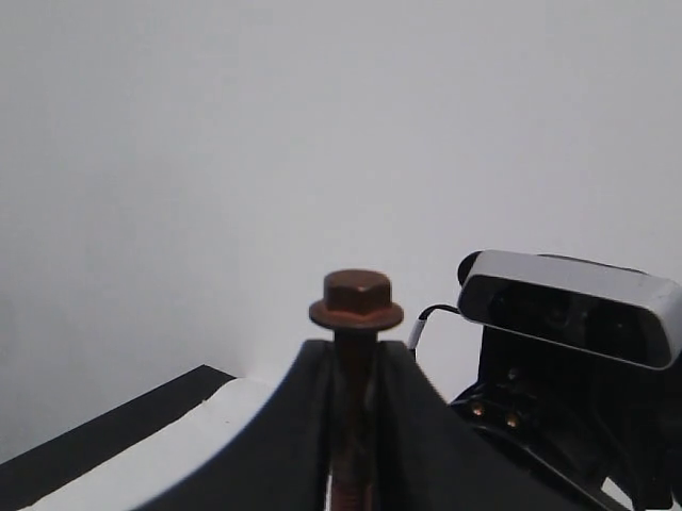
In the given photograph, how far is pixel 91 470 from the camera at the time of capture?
0.555 m

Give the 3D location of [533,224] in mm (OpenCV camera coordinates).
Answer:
(212, -10, 586)

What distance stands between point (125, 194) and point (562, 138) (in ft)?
2.052

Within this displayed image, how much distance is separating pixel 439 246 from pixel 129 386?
1.899 feet

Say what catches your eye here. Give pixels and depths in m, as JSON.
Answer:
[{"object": "upright bolt", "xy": [357, 301], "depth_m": 0.108}]

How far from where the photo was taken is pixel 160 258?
2.661 feet

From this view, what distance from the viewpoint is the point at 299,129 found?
68.5 cm

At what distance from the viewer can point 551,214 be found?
57.8cm

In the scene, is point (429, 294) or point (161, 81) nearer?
point (429, 294)

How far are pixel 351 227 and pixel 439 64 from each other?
0.223m

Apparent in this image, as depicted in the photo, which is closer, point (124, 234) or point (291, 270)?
point (291, 270)

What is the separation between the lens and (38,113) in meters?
0.863

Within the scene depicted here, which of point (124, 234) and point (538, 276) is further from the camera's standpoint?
point (124, 234)

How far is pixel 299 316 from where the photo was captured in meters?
0.727

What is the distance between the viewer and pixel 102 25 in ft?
2.585

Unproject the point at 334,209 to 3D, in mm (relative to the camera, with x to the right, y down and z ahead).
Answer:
(-10, -31, 683)

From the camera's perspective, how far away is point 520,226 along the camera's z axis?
23.28 inches

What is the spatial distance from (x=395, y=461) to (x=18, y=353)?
42.86 inches
